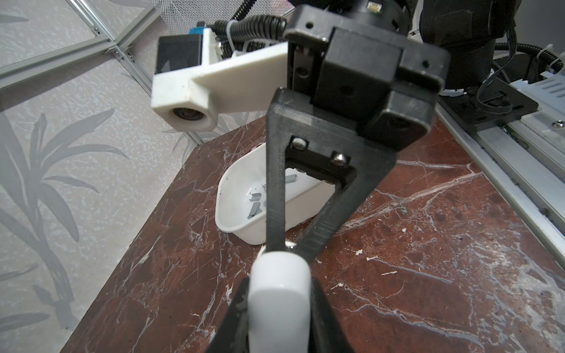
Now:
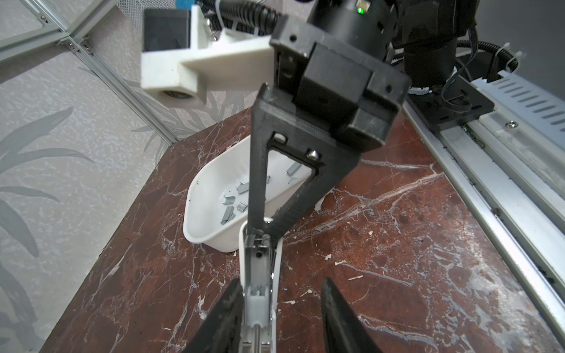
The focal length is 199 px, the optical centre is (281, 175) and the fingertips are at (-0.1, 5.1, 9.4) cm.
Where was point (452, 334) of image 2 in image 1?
[499, 333]
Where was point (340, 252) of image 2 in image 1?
[372, 248]
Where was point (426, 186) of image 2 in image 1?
[464, 185]
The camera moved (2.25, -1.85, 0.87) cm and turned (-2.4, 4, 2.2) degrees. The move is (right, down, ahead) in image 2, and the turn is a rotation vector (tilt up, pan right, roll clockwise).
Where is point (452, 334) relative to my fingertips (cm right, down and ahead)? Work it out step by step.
Match in image 1: (499, 333)
Lens distortion: small
Without the rotation = (499, 333) rotated by (2.4, -4, -2.2) degrees = (470, 302)
Disparity in y = 302 − 334 = -32 px
Pixels from centre = 302 − 175 = 127 px
Depth = (focal length × move down − pixels from centre × move ahead) ÷ disparity = (199 × (-1.85) − 127 × 0.87) ÷ (-32) = (-368.15 − 110.49) ÷ (-32) = -478.64 ÷ (-32) = 15.0 cm
Right of the camera ≈ 12.9 cm
Down from the camera ≈ 11.3 cm
Offset = (right, down, depth) − fingertips = (12.9, 11.3, 15.0) − (-0.1, 5.1, 9.4) = (13.0, 6.2, 5.6) cm
Between the fingers? no
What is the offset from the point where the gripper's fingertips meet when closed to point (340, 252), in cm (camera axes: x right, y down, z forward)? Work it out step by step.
Match in image 1: (372, 248)
Lens distortion: small
Without the rotation = (372, 248) rotated by (2.4, -4, -2.2) degrees = (357, 234)
Disparity in y = 234 − 252 = -18 px
Pixels from centre = 234 − 175 = 59 px
Depth = (focal length × move down − pixels from centre × move ahead) ÷ disparity = (199 × (-1.85) − 59 × 0.87) ÷ (-18) = (-368.15 − 51.33) ÷ (-18) = -419.48 ÷ (-18) = 23.3 cm
Right of the camera ≈ 6.9 cm
Down from the camera ≈ 8.4 cm
Offset = (right, down, depth) − fingertips = (6.9, 8.4, 23.3) − (-0.1, 5.1, 9.4) = (7.0, 3.3, 13.9) cm
Between the fingers? no
